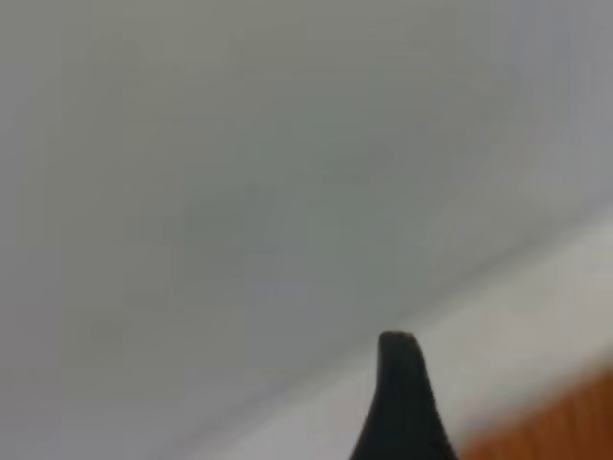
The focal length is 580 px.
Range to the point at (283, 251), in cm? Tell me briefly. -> The point at (283, 251) has a depth from the camera of 46.5cm.
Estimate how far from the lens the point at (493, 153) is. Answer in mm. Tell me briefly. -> The z-distance from the camera to the point at (493, 153) is 462mm.
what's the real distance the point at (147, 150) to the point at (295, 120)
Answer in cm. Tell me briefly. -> The point at (147, 150) and the point at (295, 120) sit about 9.8cm from each other.
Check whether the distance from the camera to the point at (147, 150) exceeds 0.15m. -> yes
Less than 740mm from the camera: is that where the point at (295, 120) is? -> yes
